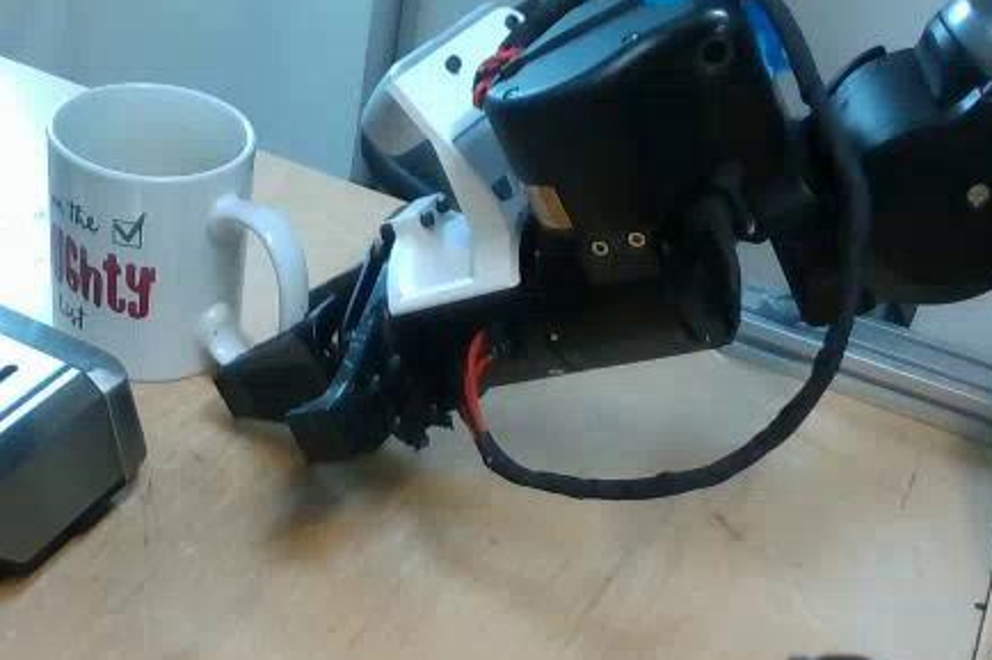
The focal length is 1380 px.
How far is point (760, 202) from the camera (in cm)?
39.0
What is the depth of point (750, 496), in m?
0.547
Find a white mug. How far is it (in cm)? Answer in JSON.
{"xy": [156, 270], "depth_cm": 53.0}
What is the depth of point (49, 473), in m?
0.457
